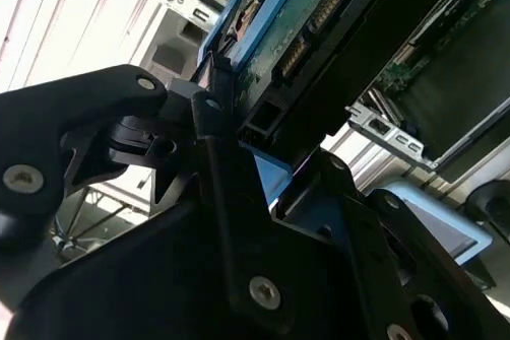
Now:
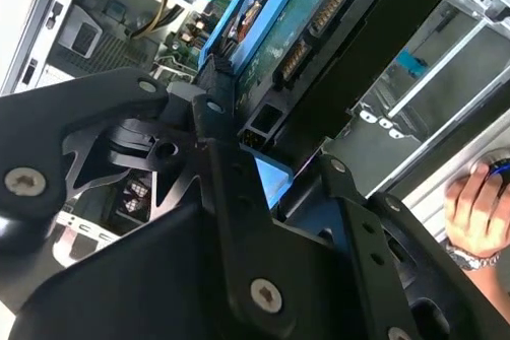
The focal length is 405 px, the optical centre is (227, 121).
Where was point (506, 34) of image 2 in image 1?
out of view
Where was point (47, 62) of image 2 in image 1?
out of view
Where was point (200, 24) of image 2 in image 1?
out of view
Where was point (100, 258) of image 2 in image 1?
on the gripper
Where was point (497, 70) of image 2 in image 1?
out of view
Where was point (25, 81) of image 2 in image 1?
out of view
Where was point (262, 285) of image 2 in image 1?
on the gripper
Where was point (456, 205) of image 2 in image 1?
out of view
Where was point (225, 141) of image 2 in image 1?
on the gripper
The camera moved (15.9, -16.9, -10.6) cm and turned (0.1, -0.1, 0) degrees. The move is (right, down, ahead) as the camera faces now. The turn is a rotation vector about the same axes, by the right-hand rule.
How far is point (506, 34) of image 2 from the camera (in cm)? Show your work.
Match in image 1: out of view, so can't triangulate
Depth ≈ 33.2 cm
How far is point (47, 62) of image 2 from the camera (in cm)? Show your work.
Match in image 1: out of view, so can't triangulate
Depth ≈ 33.0 cm
